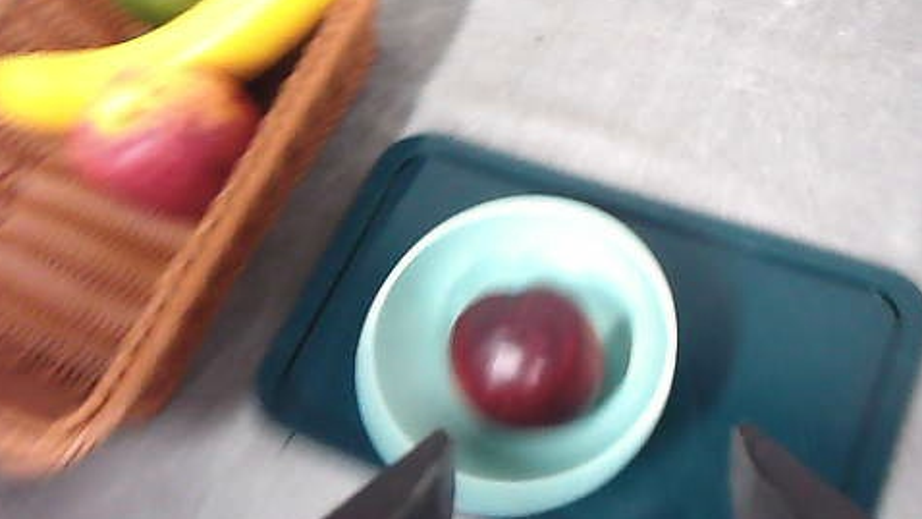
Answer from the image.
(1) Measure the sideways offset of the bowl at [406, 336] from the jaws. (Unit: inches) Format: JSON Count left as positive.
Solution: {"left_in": 2.9}
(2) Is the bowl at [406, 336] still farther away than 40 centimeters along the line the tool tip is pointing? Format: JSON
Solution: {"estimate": false}
